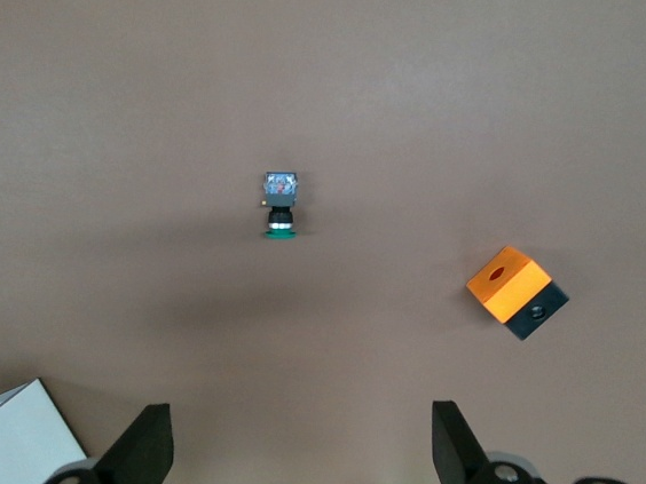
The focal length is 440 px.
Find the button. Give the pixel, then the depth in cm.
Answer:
(281, 207), 52.6 cm

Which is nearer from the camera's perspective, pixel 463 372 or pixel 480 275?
pixel 480 275

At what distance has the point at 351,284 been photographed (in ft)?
1.86

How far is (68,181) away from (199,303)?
0.22 meters

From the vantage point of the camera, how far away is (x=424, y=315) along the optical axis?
1.875 feet

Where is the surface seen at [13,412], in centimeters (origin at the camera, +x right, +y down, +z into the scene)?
(-38.5, 21.2, 55.0)

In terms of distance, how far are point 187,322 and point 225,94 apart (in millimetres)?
294

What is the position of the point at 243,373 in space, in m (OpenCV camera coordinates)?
(-0.108, 0.179, 0.601)

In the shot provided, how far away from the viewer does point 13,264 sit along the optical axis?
0.58 meters

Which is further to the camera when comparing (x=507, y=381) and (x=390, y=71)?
(x=507, y=381)

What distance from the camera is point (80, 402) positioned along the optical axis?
0.62 m

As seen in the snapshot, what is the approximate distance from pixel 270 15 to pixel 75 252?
381mm

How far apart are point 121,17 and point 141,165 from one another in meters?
0.17

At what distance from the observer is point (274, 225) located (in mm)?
523

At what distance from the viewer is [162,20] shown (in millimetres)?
507

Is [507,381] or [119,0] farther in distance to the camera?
[507,381]

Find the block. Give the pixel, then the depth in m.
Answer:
[515,291], 0.480 m

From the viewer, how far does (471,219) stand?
1.776ft

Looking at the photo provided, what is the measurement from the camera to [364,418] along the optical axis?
0.61 metres
